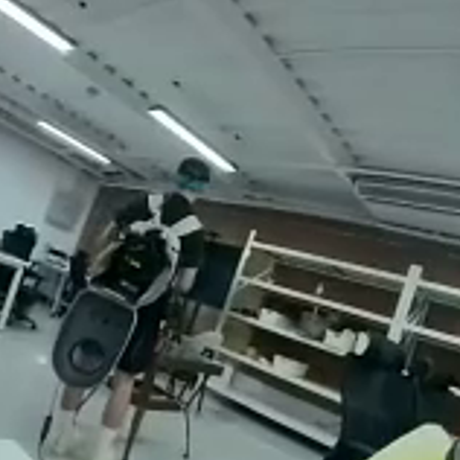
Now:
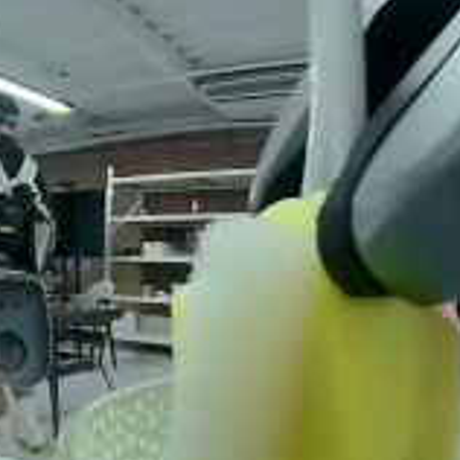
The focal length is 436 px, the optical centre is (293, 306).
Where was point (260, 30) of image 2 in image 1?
[422, 146]
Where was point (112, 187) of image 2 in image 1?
[249, 249]
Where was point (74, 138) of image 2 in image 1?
[229, 194]
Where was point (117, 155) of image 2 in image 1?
[263, 221]
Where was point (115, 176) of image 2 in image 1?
[255, 239]
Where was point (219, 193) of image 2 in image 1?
[347, 284]
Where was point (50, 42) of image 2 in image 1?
[233, 106]
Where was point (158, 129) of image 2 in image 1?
[307, 209]
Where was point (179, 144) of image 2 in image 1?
[321, 228]
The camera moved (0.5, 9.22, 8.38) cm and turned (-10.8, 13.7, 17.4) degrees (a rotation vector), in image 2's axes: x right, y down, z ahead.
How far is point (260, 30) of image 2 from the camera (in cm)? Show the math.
Same point in image 1: (422, 146)
Lens distortion: too large to triangulate
Estimated depth ≈ 322.6 cm
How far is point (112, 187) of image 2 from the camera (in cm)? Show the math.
Same point in image 1: (249, 249)
Lens distortion: too large to triangulate
Estimated depth ≈ 433.0 cm
